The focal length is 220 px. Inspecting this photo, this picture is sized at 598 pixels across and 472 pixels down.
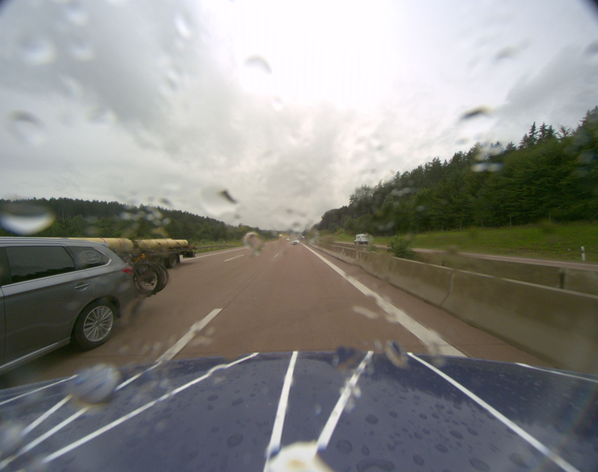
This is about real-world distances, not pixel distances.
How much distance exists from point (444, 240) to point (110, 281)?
47493 mm

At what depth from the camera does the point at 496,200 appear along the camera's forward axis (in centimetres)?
3694

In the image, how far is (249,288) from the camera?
757 cm

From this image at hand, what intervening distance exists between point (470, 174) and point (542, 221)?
15.6 m

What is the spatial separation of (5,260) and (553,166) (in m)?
46.2

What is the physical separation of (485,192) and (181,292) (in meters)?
48.3

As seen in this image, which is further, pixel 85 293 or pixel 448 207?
pixel 448 207

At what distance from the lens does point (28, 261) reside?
2.64 metres

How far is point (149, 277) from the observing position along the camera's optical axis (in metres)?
5.07

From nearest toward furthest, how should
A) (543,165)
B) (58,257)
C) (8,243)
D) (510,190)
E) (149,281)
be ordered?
(58,257) < (149,281) < (8,243) < (543,165) < (510,190)

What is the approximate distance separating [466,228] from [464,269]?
44.2m

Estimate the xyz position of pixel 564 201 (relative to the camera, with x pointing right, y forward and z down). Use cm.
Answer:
(3240, 2782, -419)

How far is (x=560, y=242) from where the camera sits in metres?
23.2

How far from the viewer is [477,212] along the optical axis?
42418 mm

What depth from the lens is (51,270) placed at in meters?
2.85

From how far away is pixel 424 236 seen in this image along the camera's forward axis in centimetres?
4872

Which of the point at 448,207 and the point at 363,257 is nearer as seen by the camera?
the point at 363,257

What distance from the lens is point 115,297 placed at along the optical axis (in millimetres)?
3601

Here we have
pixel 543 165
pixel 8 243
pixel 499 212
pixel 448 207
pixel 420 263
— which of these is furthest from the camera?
pixel 448 207

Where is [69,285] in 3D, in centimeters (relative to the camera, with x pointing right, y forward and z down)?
(-317, 301, 69)

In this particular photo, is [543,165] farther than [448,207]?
No

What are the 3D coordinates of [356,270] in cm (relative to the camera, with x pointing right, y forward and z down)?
(269, 1052, 162)

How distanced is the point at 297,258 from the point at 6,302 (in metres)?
15.4
